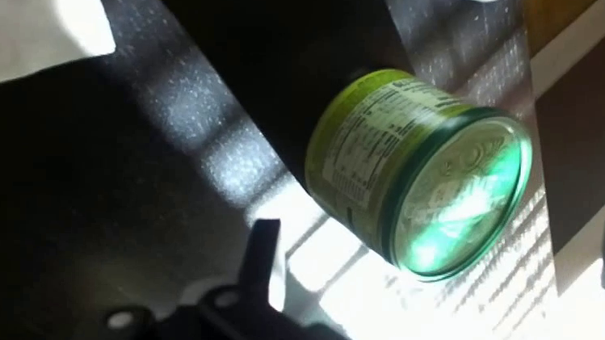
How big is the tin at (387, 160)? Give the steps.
True size ~ 10.4 cm
Endpoints: (316, 128), (510, 217)
Apparent size = sqrt((510 - 316)**2 + (217 - 128)**2) = 213 px
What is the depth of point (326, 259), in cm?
33.9
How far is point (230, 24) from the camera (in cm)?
23.4
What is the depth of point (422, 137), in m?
0.247
